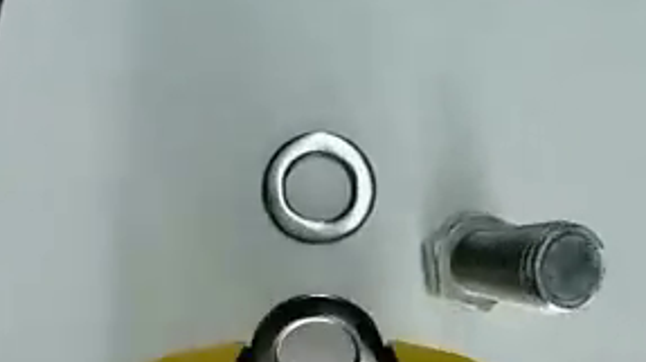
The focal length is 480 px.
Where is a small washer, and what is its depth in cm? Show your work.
Location: (318, 142)
Edges: (264, 186), (374, 186)
Size in the image = 374 - 264 = 110 px
Real size: about 3.6 cm
Depth = focal length * real size / size in the image = 480 * 3.6 / 110 = 15.7 cm
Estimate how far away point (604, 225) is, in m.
0.151
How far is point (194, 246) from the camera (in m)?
0.153
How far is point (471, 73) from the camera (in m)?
0.165
